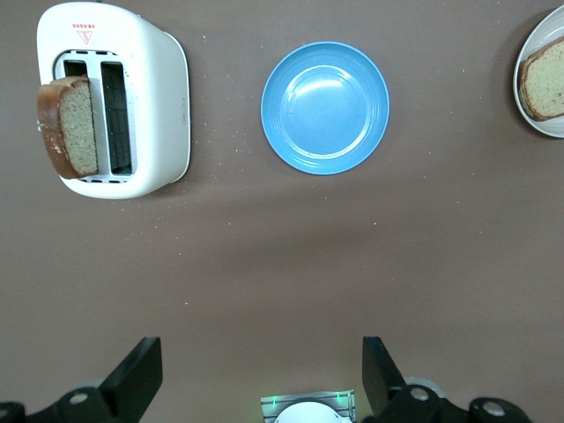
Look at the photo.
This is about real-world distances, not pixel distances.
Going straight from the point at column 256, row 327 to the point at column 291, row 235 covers 19.9 centimeters.
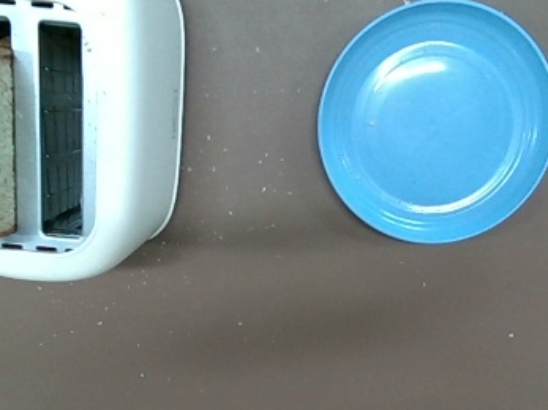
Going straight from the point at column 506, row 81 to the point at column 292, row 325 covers 28.3 centimeters.
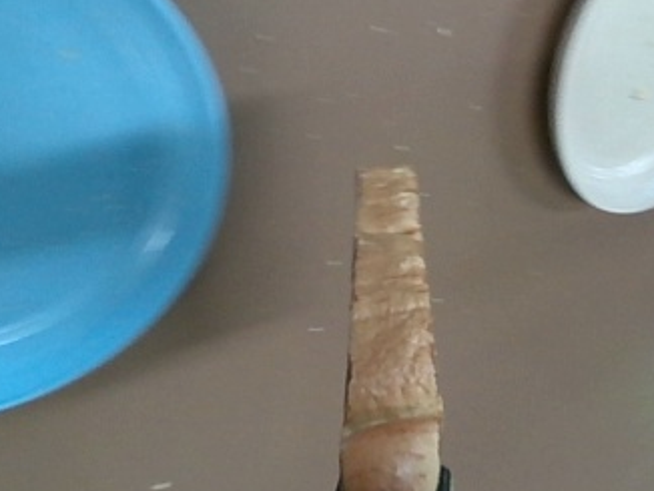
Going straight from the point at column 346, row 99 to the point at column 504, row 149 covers 11.9 centimeters.
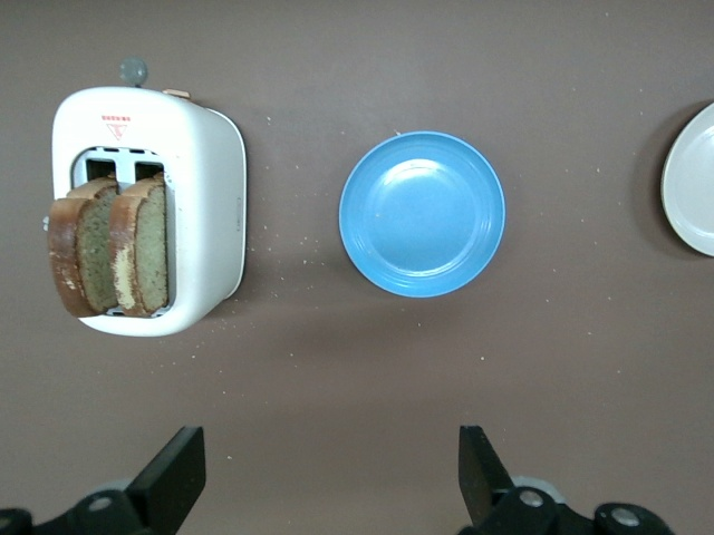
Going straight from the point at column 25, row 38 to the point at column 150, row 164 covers 26.5 centimeters.
